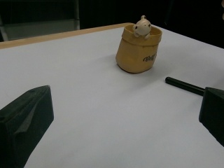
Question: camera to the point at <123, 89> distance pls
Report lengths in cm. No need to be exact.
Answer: The camera is 26cm from the point at <123, 89>.

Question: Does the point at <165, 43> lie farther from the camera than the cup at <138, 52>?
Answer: yes

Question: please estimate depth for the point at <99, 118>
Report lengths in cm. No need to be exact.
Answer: Its depth is about 21cm.

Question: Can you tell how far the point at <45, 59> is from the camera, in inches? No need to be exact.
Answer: The point at <45, 59> sits about 13in away.

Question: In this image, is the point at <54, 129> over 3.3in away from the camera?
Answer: yes

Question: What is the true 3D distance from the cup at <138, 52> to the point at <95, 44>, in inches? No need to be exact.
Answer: Roughly 7in.

